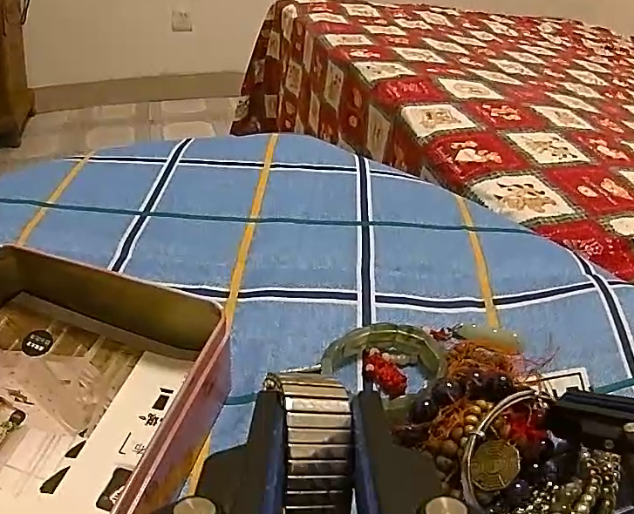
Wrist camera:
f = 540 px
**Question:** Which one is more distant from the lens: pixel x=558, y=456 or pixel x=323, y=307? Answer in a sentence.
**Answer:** Looking at pixel x=558, y=456 and pixel x=323, y=307, the one further back is pixel x=323, y=307.

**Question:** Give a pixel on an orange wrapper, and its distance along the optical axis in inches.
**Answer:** This photo doesn't show any orange wrapper.

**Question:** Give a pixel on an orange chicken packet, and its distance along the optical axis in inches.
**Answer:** I can't find the orange chicken packet in this picture.

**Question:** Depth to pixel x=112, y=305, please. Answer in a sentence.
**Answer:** In camera coordinates, pixel x=112, y=305 has a depth of 10.5 inches.

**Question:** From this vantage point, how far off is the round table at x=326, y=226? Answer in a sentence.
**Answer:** The depth of the round table at x=326, y=226 is 14.7 inches.

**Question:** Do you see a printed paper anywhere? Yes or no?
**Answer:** Yes

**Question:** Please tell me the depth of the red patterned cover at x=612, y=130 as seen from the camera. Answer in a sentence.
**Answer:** The scene depth at the red patterned cover at x=612, y=130 is 26.1 inches.

